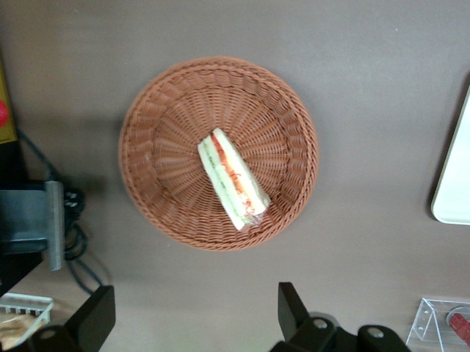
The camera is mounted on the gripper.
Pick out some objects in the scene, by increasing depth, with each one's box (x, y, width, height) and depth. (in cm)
wrapped sandwich: [198, 128, 73, 102]; 37.6 cm
brown wicker basket: [119, 57, 199, 194]; 44.3 cm
white plastic basket: [0, 293, 54, 52]; 55.3 cm
clear plastic container: [406, 298, 64, 54]; 57.9 cm

